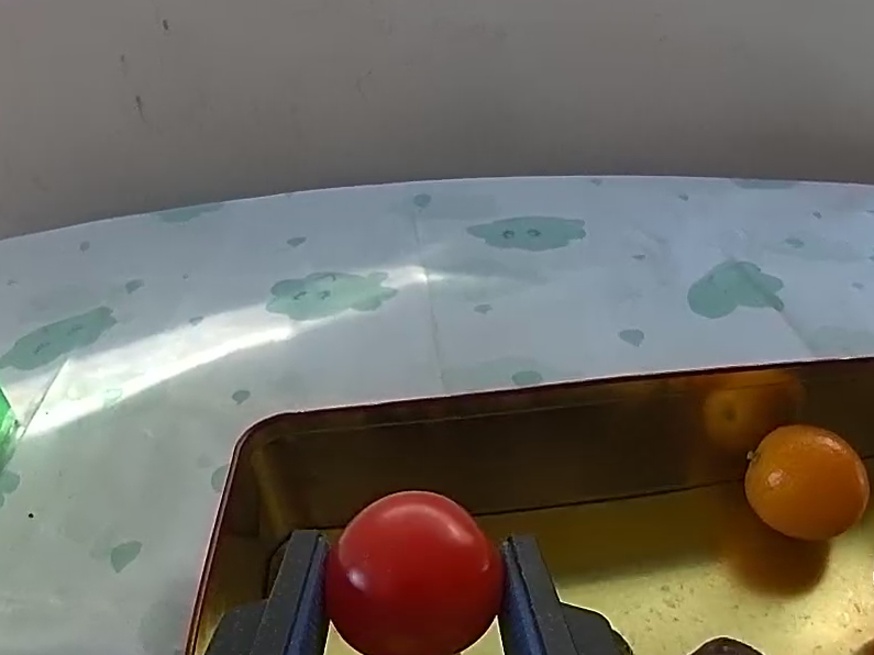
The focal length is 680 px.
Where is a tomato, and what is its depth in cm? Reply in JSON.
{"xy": [413, 574], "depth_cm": 10.4}
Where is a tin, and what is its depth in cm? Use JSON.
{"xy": [287, 450], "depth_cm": 18.3}
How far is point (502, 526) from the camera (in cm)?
20.4
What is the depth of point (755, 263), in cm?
33.5
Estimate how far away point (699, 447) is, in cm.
19.6
